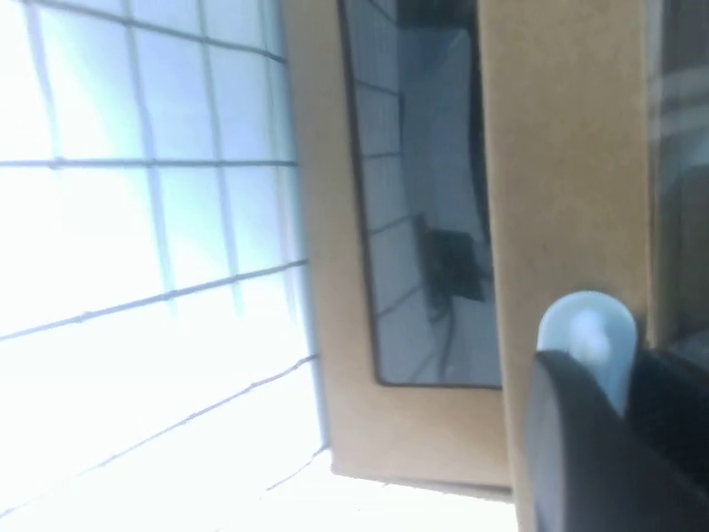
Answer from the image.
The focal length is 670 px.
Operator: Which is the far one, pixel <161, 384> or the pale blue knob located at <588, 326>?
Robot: Pixel <161, 384>.
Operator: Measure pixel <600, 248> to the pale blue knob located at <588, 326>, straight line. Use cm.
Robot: 1.4 centimetres.
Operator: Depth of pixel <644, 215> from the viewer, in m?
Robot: 0.114 metres.
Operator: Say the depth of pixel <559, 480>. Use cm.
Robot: 7.6 centimetres.
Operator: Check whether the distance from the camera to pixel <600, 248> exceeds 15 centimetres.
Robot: Nope.
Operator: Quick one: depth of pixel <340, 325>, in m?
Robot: 0.307 metres.
